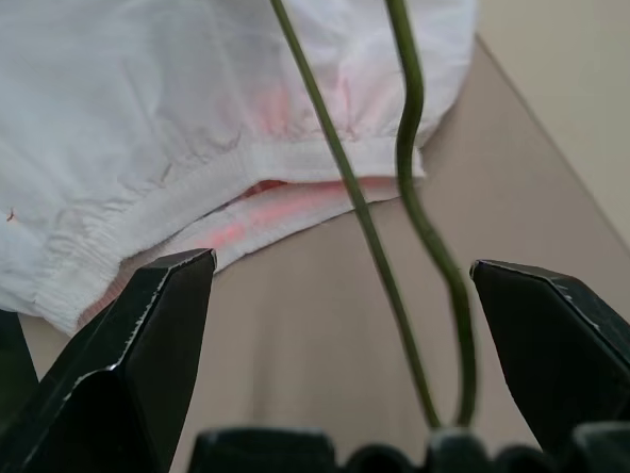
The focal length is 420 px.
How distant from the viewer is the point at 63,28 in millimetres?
280

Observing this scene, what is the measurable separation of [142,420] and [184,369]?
0.65 inches

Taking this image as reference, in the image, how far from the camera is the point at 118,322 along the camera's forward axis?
6.2cm

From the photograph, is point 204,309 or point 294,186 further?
point 294,186

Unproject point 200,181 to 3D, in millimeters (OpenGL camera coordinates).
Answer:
(-67, 32, -247)

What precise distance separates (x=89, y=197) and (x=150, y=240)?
0.043 meters

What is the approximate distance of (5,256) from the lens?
0.686 feet

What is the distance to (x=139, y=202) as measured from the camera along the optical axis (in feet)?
0.775

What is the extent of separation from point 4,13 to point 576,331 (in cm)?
36.1

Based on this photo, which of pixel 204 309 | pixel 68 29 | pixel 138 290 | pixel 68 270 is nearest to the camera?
pixel 138 290

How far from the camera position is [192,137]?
260mm

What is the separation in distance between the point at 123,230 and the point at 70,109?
9.3 cm

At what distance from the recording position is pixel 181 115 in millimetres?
267

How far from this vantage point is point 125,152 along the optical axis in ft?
0.816

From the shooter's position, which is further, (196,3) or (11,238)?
(196,3)

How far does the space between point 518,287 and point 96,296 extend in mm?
194

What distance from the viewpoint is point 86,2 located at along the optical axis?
11.46 inches

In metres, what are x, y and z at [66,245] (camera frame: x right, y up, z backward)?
(-0.129, -0.005, -0.217)

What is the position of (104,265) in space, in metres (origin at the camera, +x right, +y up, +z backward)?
(-0.108, -0.015, -0.215)

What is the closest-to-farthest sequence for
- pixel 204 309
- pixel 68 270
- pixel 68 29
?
pixel 204 309
pixel 68 270
pixel 68 29

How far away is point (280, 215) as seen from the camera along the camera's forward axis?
25.3 cm

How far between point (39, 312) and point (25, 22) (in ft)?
0.665

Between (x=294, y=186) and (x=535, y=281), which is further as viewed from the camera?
(x=294, y=186)
